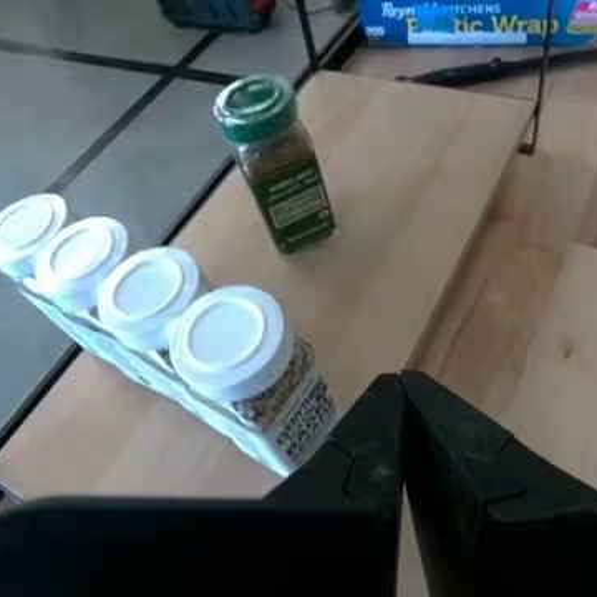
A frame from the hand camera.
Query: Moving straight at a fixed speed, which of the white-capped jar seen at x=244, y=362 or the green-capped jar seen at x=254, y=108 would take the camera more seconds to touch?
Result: the green-capped jar
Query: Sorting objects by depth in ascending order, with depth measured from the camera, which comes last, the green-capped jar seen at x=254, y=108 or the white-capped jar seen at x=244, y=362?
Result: the green-capped jar
